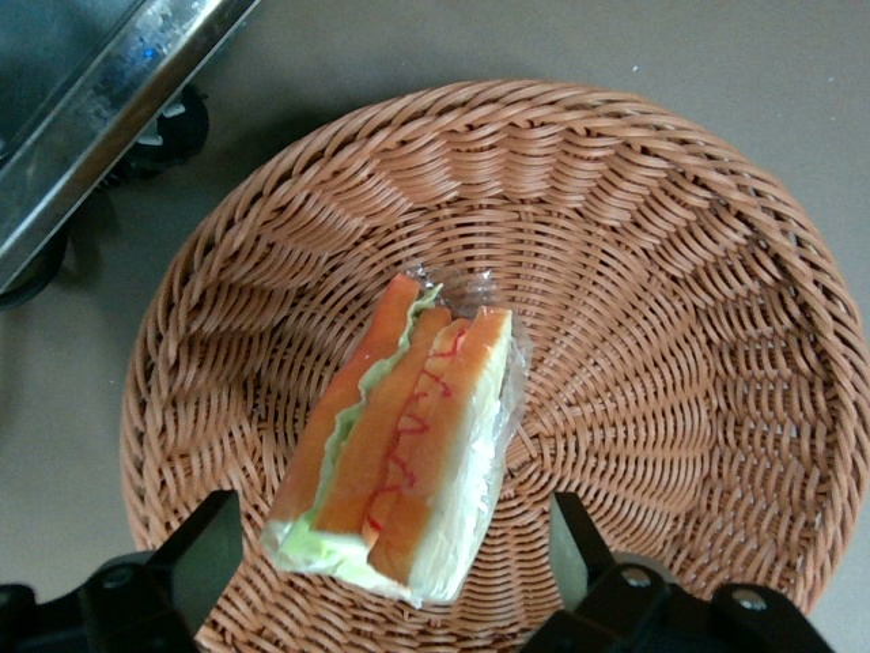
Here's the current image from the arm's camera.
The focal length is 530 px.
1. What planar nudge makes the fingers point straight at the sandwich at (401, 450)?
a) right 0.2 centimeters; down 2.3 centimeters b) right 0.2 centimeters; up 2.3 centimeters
b)
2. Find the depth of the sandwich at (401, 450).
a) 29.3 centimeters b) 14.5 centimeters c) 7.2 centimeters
b)
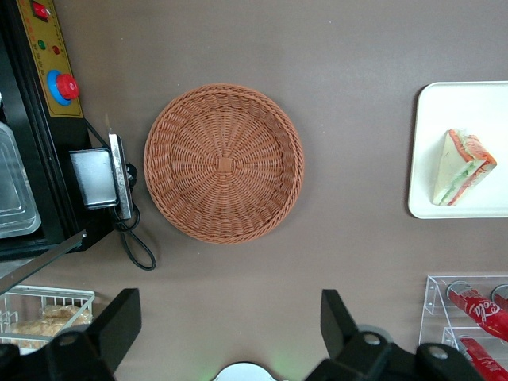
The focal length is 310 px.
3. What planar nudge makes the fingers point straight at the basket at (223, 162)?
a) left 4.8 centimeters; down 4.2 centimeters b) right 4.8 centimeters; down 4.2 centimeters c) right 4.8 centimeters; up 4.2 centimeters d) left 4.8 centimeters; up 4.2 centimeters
d)
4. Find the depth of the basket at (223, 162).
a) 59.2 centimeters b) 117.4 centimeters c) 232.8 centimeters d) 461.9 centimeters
a)
